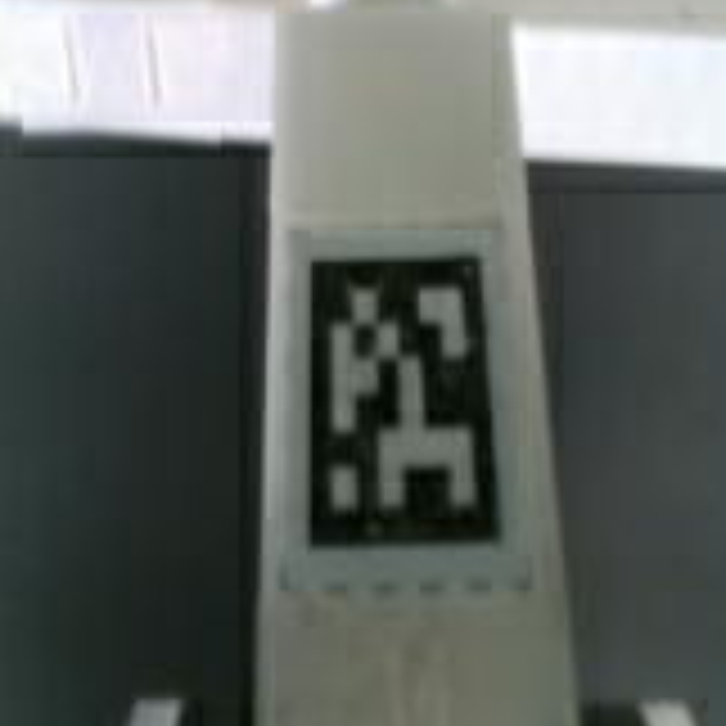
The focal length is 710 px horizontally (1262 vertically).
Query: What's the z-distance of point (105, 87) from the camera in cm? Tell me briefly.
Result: 17 centimeters from the camera.
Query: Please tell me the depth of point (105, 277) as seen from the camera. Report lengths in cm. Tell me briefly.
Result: 24 centimeters or so.
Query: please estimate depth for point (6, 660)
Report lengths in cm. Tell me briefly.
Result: About 32 centimeters.
